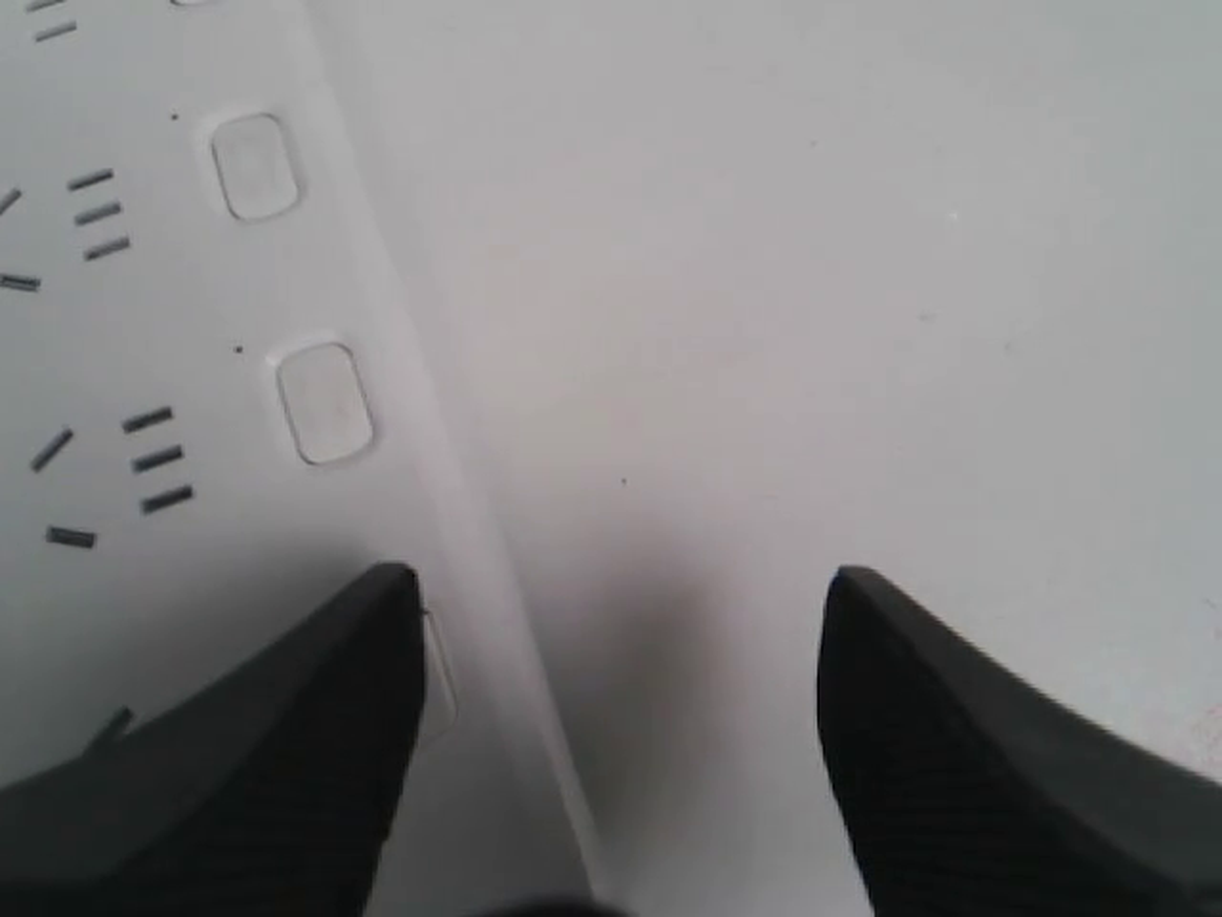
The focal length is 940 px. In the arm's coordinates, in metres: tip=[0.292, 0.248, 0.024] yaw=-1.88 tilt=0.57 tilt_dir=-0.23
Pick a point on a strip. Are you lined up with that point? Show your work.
Strip: at (149, 421)
Spot straight below the gripper: (624, 669)
Gap right in the picture ≈ -0.070 m
Gap up in the picture ≈ 0.035 m
Picture right, in the arm's axes = (cos(yaw), sin(yaw)) = (cos(-1.88), sin(-1.88)) = (-0.304, -0.953)
Picture up, in the arm's axes = (-sin(yaw), cos(yaw)) = (0.953, -0.304)
Move = gap right × picture right + gap up × picture up = -0.070 × (-0.304, -0.953) + 0.035 × (0.953, -0.304) = (0.055, 0.056) m
Target = tip + move = (0.292, 0.248) + (0.055, 0.056) = (0.347, 0.304) m
Distance to move = √(0.055² + 0.056²) = 0.078 m
Lined up (within 0.02 m)? 0.078 ≥ 0.02, so no
